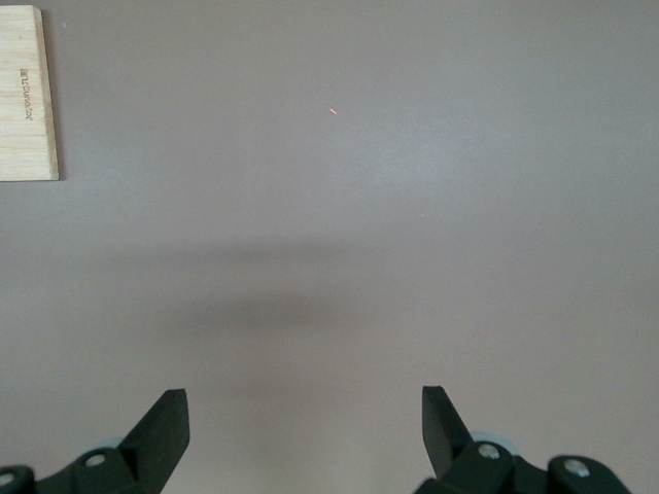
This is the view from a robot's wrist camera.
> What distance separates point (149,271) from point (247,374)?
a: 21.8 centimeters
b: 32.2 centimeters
a
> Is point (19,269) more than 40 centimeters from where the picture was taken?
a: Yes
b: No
a
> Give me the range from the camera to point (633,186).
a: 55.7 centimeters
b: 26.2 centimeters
a
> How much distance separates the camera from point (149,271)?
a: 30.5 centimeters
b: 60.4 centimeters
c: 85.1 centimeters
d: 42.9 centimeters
b
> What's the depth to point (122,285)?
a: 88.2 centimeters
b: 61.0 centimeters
b
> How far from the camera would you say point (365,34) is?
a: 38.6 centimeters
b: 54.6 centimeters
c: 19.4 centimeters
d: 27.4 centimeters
b
